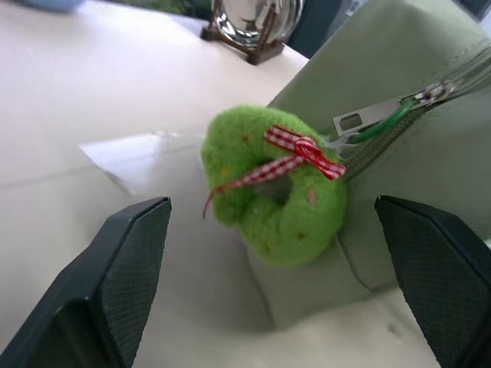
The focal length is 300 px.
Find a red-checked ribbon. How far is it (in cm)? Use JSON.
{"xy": [305, 149], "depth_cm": 10.6}
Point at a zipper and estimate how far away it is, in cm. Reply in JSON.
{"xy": [471, 78], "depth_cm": 10.0}
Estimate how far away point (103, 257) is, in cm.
6.3
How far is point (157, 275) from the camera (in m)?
0.085
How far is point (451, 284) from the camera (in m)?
0.066
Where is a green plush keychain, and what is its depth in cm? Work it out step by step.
Location: (255, 145)
Endpoints: (209, 126), (335, 234)
Span in the image = sqrt((335 - 209)^2 + (234 - 126)^2) = 166 px
True span: about 6.7 cm
Depth = focal length * true span / span in the image = 300 * 6.7 / 166 = 12.1 cm
